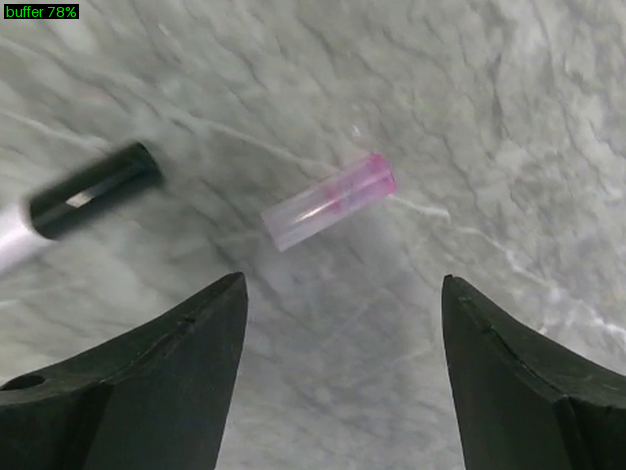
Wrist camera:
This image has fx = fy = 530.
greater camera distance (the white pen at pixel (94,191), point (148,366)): white pen at pixel (94,191)
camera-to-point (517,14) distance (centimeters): 15
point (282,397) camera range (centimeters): 19
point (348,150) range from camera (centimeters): 15
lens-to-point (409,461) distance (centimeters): 23
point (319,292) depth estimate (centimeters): 18
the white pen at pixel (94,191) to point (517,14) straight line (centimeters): 13
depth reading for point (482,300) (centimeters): 12
